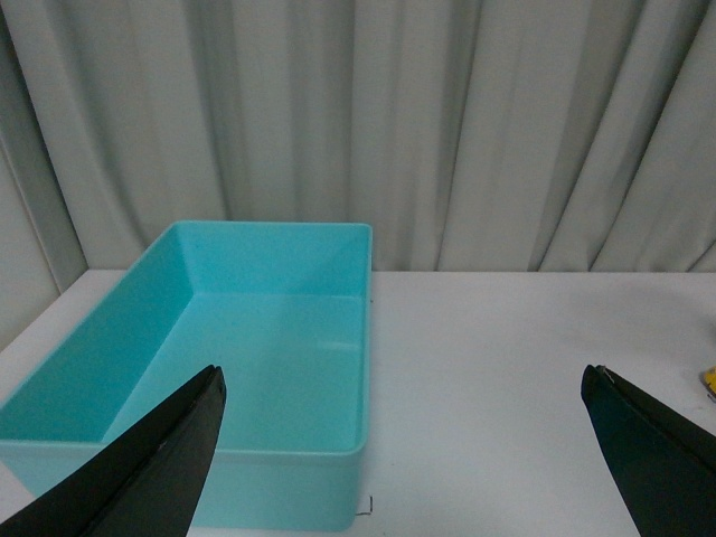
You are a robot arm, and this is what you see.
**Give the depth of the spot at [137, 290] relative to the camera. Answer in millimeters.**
445 millimeters

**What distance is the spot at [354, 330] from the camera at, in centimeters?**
52.3 centimeters

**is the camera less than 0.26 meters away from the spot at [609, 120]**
no

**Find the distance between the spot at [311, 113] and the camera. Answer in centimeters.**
51.9 centimeters

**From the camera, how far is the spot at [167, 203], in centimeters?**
57.7 centimeters

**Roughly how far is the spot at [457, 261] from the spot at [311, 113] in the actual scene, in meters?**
0.283 meters

